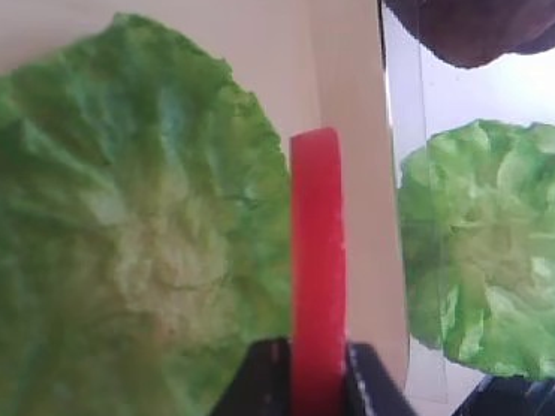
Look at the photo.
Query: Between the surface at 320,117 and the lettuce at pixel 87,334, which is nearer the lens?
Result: The lettuce at pixel 87,334, I think.
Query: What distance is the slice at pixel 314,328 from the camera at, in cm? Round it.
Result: The camera is 11 cm from the slice at pixel 314,328.
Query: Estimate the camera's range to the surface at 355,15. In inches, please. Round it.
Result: It's roughly 10 in from the lens.
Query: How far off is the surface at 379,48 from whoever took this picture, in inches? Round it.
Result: The camera is 10 in from the surface at 379,48.
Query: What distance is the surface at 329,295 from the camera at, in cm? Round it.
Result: Close to 11 cm.
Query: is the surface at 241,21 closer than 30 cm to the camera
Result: yes
